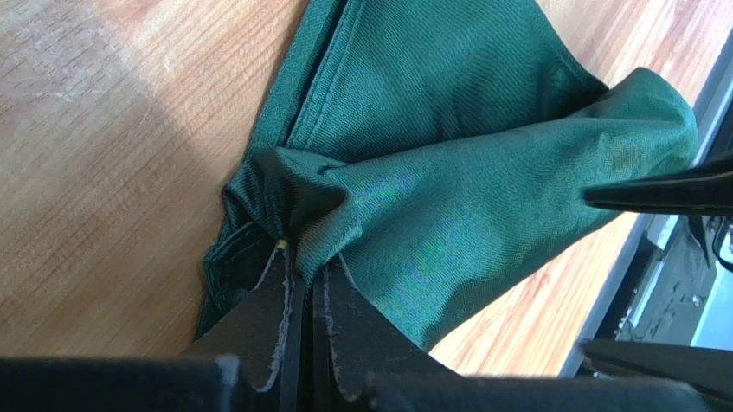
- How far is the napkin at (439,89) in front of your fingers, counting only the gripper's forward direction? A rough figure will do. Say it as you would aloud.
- Seven centimetres
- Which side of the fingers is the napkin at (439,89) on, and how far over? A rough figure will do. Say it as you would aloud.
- Right by four centimetres
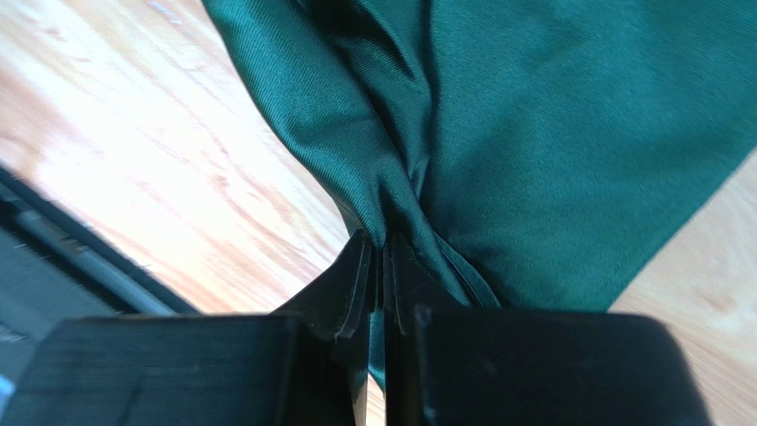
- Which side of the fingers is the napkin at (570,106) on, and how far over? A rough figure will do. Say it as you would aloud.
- Right by six centimetres
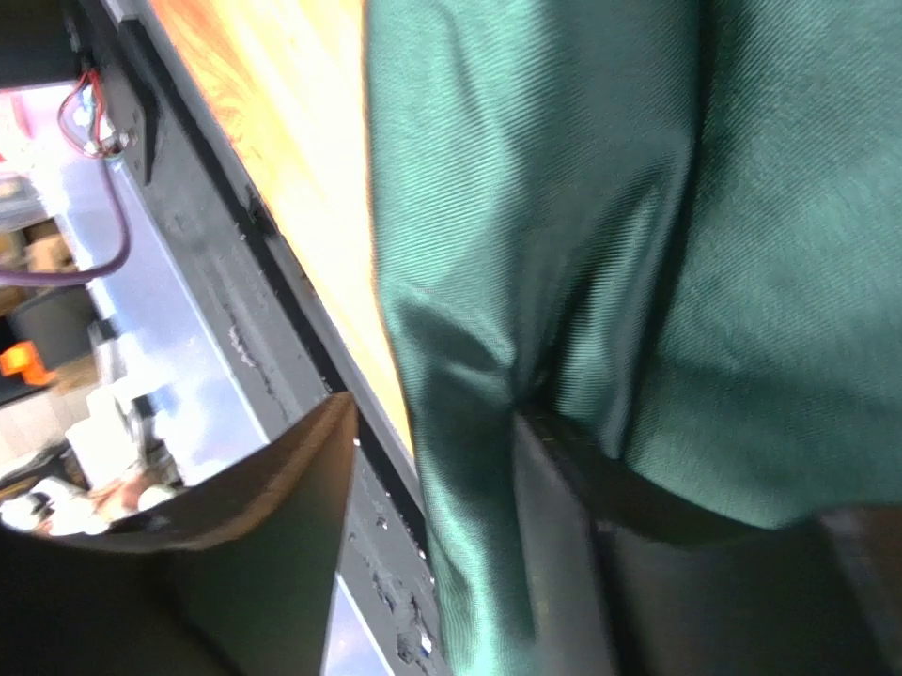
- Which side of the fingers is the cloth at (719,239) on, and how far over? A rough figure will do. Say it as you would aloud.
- Right by five centimetres
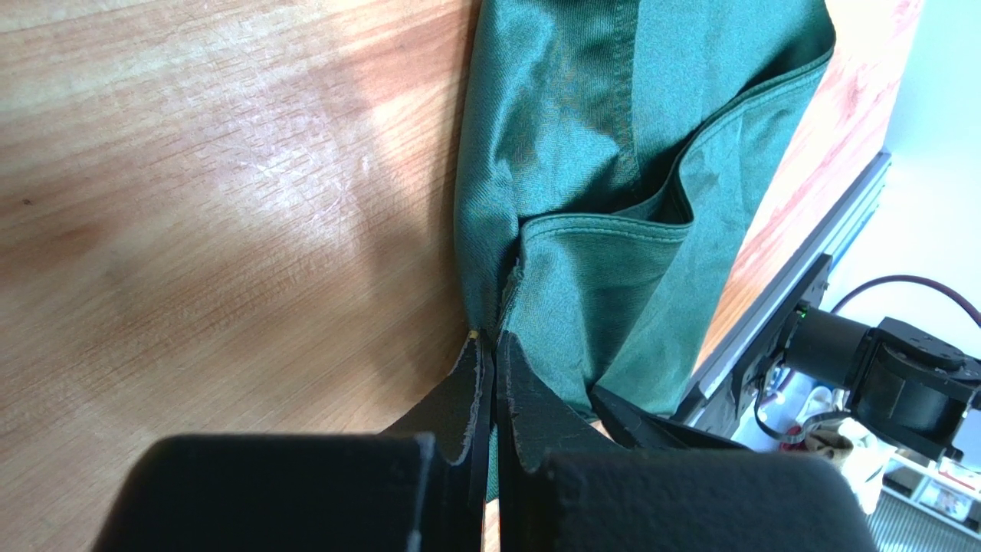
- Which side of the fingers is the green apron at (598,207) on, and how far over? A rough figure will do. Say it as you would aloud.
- Right by four centimetres
